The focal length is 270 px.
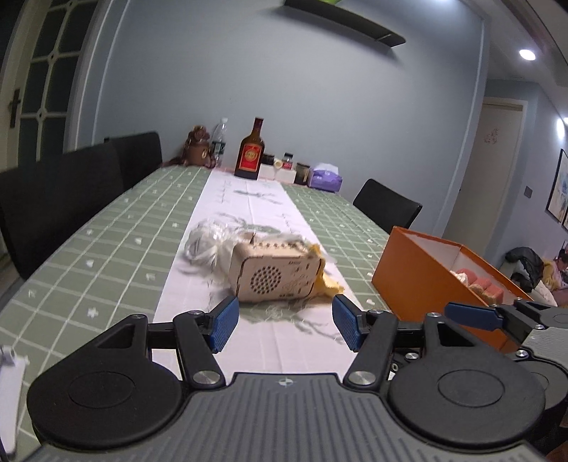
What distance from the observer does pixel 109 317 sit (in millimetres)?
237

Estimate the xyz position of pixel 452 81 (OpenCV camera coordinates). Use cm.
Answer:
(100.8, -94.1, 116.0)

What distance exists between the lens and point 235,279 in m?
0.33

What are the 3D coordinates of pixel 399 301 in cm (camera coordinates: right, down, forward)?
(18.5, 10.3, 39.6)

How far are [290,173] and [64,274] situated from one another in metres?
1.01

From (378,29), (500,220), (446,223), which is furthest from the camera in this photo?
(500,220)

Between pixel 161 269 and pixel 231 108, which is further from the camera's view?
pixel 231 108

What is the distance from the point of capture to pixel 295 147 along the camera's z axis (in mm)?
1198

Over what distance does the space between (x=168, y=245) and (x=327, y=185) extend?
0.92 meters

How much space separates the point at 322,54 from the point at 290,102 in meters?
0.30

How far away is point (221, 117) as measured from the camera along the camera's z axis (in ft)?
3.52

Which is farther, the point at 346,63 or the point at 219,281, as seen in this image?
the point at 346,63

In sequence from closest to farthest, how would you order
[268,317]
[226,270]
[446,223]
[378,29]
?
[268,317] → [226,270] → [378,29] → [446,223]

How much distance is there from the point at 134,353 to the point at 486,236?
2814 mm

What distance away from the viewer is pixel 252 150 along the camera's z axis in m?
1.00

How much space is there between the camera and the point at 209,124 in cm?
107.8

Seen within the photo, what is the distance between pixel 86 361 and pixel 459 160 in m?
1.84

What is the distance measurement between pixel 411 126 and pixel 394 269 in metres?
1.17

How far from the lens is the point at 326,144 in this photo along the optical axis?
1219mm

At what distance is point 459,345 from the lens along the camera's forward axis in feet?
0.24

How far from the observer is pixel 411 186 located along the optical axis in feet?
4.60

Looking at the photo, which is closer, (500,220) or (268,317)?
(268,317)

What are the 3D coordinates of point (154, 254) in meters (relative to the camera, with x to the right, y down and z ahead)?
(-0.206, 0.027, 0.380)
